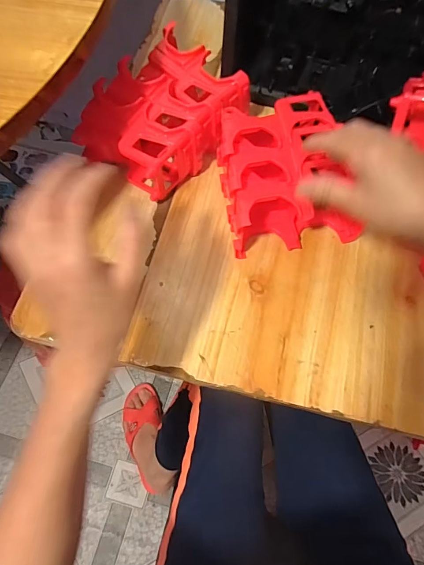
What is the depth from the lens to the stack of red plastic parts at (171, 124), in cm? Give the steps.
Opposite edges: (203, 45), (114, 164)
Physical size across the line of sight ≈ 19.8 cm
Size in the image = √((203 - 114)² + (164 - 45)²) = 149 px
Focal length ≈ 350 px
Depth = focal length × physical size / size in the image = 350 × 19.8 / 149 = 46.5 cm
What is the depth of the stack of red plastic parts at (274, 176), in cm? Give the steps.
Opposite edges: (315, 92), (344, 243)
Physical size across the line of sight ≈ 19.0 cm
Size in the image = √((344 - 315)² + (243 - 92)²) = 154 px
Depth = focal length × physical size / size in the image = 350 × 19.0 / 154 = 43.2 cm
